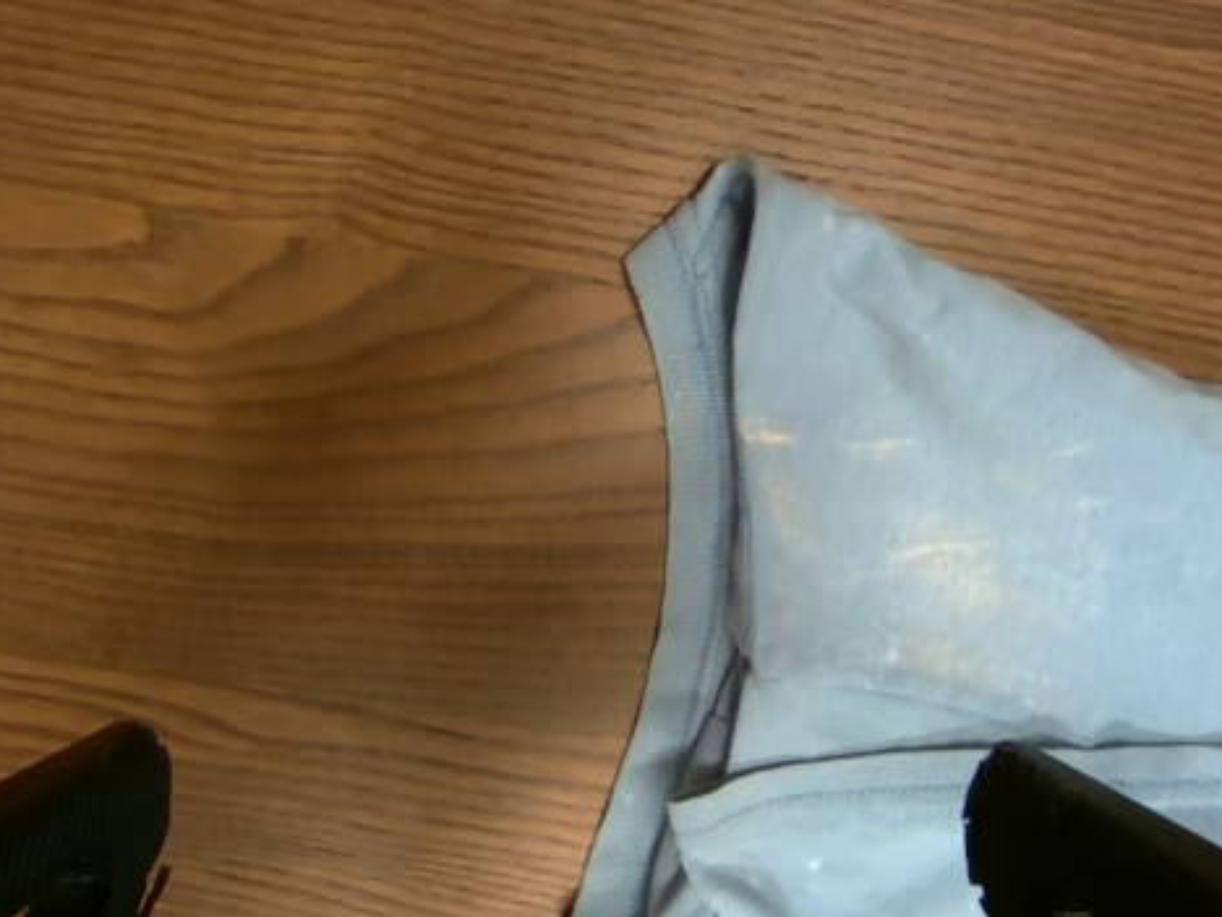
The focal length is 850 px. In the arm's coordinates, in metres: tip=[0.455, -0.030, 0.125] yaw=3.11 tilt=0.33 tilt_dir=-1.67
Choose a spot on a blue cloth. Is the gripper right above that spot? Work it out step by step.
Blue cloth: at (1022, 539)
Where the gripper would land: (561, 537)
Gap right in the picture ≈ 0.117 m
Gap up in the picture ≈ 0.003 m
Picture right, in the arm's axes = (cos(yaw), sin(yaw)) = (cos(3.11), sin(3.11)) = (-1.000, 0.032)
Picture up, in the arm's axes = (-sin(yaw), cos(yaw)) = (-0.032, -1.000)
Move = gap right × picture right + gap up × picture up = 0.117 × (-1.000, 0.032) + 0.003 × (-0.032, -1.000) = (-0.117, 0.001) m
Goal = tip + move = (0.455, -0.030) + (-0.117, 0.001) = (0.338, -0.029) m
Length of the move = √((-0.117)² + 0.001²) = 0.117 m
Lined up (within 0.02 m)? 0.117 ≥ 0.02, so no
